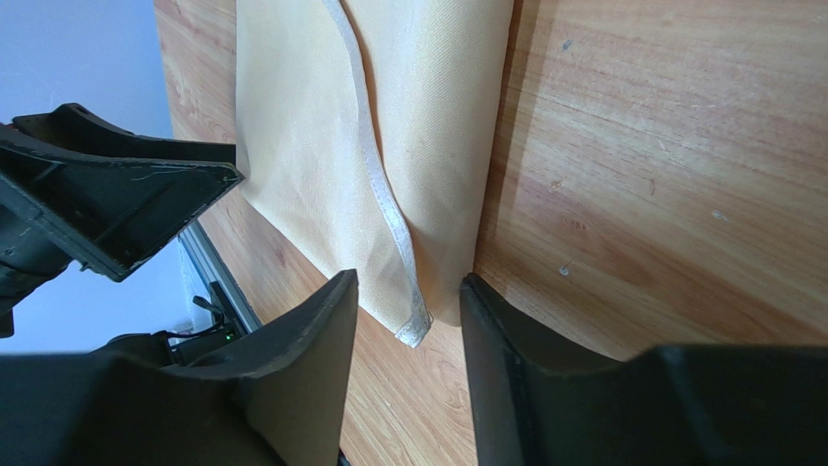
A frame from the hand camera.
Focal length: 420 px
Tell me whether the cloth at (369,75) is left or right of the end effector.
left
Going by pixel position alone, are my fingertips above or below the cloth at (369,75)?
below
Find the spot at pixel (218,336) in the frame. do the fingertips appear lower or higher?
higher
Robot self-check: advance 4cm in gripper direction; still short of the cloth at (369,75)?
yes
